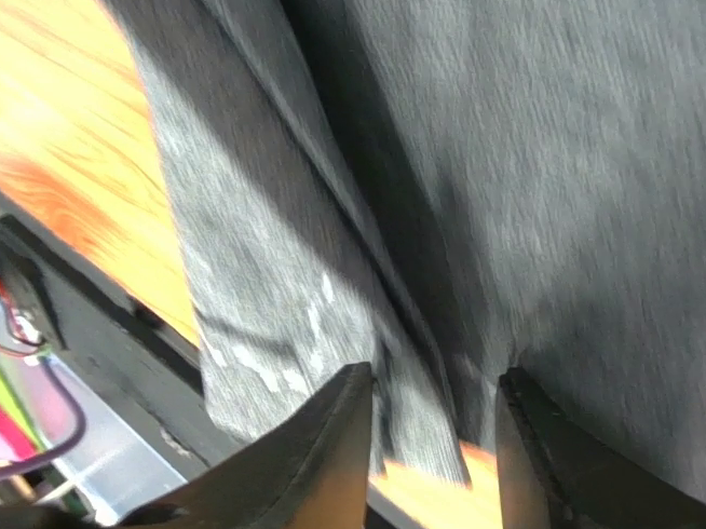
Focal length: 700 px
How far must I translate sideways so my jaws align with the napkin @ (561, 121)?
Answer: right by 0.021 m
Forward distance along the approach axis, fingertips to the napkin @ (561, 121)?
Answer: 0.010 m
